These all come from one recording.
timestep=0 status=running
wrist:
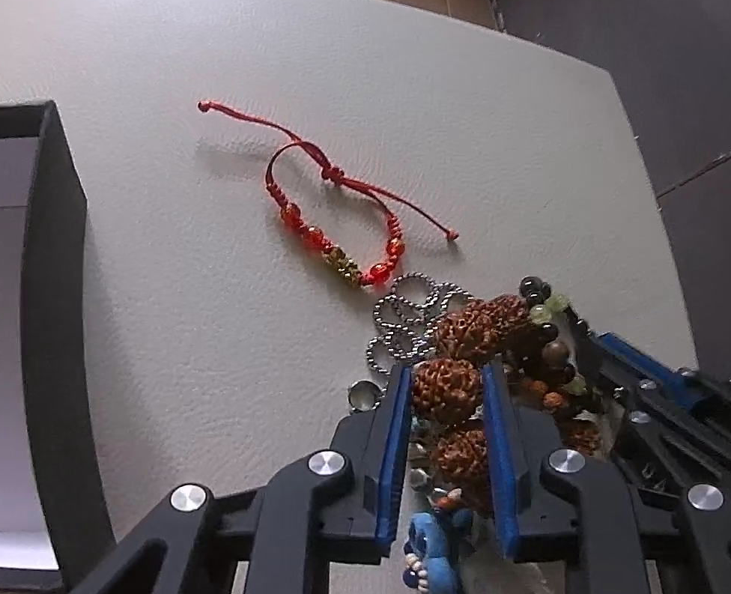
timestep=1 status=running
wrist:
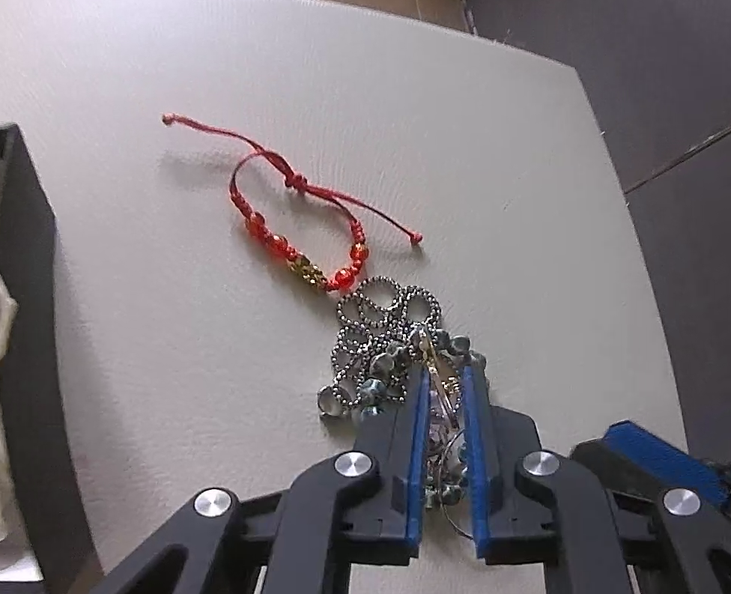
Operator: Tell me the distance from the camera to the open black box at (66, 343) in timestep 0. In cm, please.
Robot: The open black box at (66, 343) in timestep 0 sits 11.2 cm from the camera.
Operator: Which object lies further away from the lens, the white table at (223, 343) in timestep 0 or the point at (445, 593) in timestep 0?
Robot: Of the white table at (223, 343) in timestep 0 and the point at (445, 593) in timestep 0, the more remote from the camera is the white table at (223, 343) in timestep 0.
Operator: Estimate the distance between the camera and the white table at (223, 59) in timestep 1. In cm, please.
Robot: The photo places the white table at (223, 59) in timestep 1 at a depth of 18.5 cm.
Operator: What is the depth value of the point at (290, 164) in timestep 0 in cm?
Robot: The point at (290, 164) in timestep 0 sits 17.7 cm from the camera.
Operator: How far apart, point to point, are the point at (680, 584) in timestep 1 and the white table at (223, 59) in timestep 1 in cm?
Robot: In the real scene, the point at (680, 584) in timestep 1 and the white table at (223, 59) in timestep 1 are separated by 23.3 cm, point to point.
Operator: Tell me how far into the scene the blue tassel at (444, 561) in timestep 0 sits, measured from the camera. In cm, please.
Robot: The estimated depth of the blue tassel at (444, 561) in timestep 0 from the camera is 12.5 cm.
